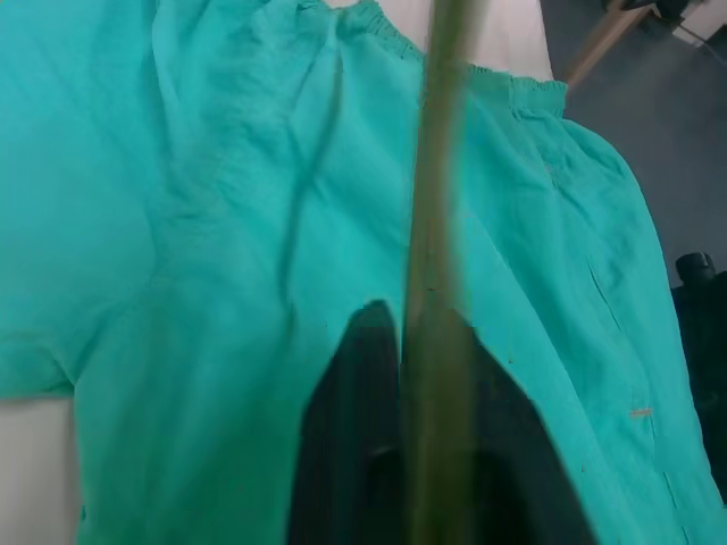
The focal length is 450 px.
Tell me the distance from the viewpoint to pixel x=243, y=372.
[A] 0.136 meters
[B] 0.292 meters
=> A
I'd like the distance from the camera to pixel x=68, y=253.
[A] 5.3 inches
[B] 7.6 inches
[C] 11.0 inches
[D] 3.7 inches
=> A
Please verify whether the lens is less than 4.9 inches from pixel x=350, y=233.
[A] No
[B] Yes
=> A
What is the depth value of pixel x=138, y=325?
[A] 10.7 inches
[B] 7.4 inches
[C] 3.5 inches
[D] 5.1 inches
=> D
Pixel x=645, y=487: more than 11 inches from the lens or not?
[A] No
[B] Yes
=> A
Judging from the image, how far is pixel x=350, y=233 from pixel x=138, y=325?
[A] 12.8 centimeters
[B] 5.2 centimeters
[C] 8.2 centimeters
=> C
